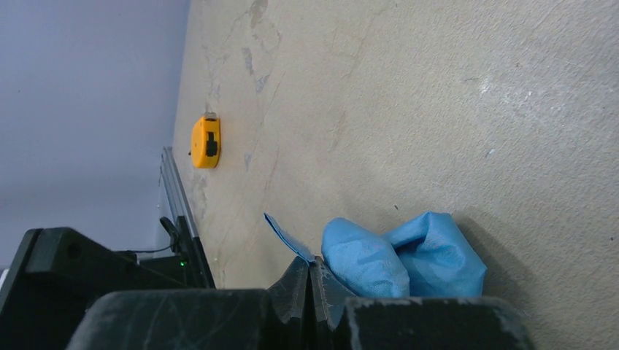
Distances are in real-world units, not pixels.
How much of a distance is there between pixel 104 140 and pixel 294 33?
1.663 ft

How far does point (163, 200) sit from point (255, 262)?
44.9 cm

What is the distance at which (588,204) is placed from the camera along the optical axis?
3.55 inches

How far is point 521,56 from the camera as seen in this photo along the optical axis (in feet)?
0.34

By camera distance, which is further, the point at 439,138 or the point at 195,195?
the point at 195,195

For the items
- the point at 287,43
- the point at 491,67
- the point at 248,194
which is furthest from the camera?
the point at 248,194

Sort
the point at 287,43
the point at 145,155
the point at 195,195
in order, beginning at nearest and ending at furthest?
the point at 287,43, the point at 195,195, the point at 145,155

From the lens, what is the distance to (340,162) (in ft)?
0.60

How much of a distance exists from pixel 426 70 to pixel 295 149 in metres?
0.11

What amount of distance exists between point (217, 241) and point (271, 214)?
14.9cm

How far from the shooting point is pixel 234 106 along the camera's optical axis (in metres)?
0.33

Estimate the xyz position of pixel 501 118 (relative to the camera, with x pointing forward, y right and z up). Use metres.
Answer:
(0.110, 0.065, 0.021)

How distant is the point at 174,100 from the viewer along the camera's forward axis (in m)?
0.59

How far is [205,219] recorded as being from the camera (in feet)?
1.38

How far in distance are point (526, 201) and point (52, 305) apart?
0.20m

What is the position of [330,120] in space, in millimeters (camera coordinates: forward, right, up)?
(193, 9, 36)

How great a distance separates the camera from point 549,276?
0.10m

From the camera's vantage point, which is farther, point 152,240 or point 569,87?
point 152,240

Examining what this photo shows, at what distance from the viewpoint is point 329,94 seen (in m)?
0.19

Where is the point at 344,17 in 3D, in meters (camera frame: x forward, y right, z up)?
(0.182, 0.017, 0.093)

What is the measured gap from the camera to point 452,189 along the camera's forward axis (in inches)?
4.95

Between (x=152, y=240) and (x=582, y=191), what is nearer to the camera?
(x=582, y=191)

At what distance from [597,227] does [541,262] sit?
1.9 cm
